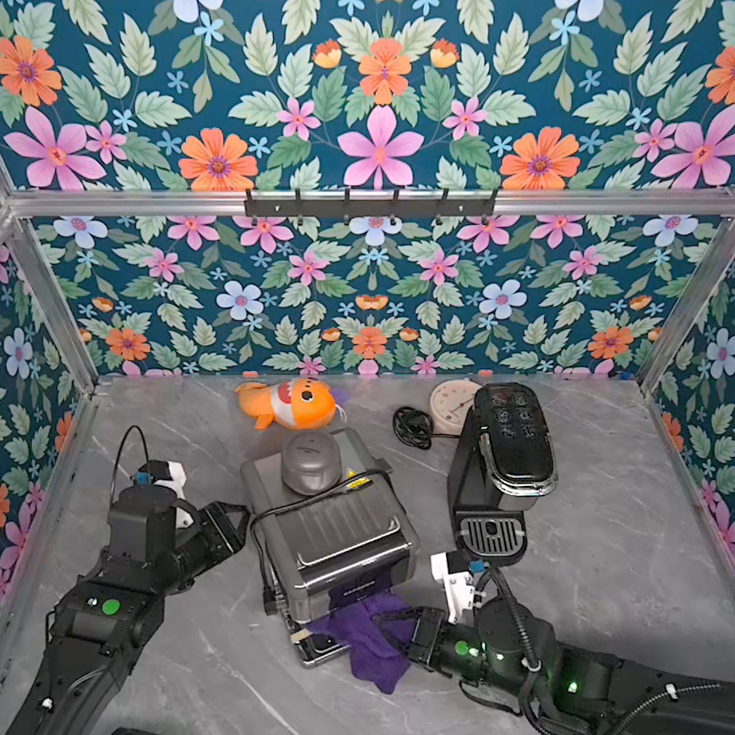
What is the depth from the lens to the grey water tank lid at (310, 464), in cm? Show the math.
Edge pixels: (310, 430), (310, 497)
True span ≈ 8.3 cm
Span in pixels = 497 - 430 = 67 px
Focal length ≈ 590 px
Depth = focal length * true span / span in pixels = 590 * 8.3 / 67 = 73.1 cm
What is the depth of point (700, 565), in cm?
96.2
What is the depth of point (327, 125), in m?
0.87
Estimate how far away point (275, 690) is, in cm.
84.1
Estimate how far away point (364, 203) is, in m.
0.94
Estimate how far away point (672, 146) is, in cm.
89.6
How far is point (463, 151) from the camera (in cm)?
90.5
